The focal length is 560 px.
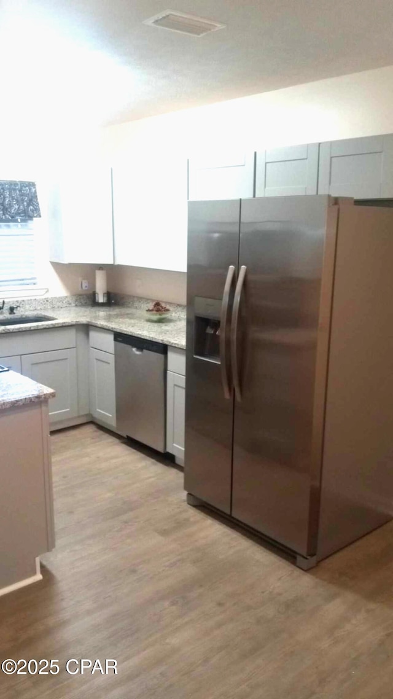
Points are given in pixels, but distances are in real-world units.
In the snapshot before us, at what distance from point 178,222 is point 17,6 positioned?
1.87m

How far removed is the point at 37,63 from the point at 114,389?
7.31ft

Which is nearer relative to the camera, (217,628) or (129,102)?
(217,628)

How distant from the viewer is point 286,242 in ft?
8.24

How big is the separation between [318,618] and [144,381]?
195 cm

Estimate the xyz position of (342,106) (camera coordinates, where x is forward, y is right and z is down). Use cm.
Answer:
(318, 83, -139)

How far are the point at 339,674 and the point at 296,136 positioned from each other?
113 inches

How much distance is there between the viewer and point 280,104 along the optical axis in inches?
137

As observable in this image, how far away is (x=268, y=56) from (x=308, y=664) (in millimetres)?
2726

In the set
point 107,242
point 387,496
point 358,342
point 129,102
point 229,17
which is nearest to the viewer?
point 229,17

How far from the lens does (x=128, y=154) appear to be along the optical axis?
4.64 m

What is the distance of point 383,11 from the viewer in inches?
84.9

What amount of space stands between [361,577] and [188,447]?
1.15m

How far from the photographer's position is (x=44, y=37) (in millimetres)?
2410

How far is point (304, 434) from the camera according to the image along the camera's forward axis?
2584 mm

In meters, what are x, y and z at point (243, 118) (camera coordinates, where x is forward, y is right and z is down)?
(3.73, 0.32, -1.55)

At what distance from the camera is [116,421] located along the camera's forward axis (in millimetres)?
4234

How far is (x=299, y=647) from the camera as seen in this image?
7.22 feet

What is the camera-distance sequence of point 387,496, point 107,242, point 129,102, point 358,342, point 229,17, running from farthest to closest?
1. point 107,242
2. point 129,102
3. point 387,496
4. point 358,342
5. point 229,17

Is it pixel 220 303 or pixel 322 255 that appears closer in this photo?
pixel 322 255

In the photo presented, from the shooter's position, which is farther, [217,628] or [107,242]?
[107,242]

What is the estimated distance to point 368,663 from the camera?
2129 millimetres

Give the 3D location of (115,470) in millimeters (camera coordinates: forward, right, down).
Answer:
(3752, -545, 818)
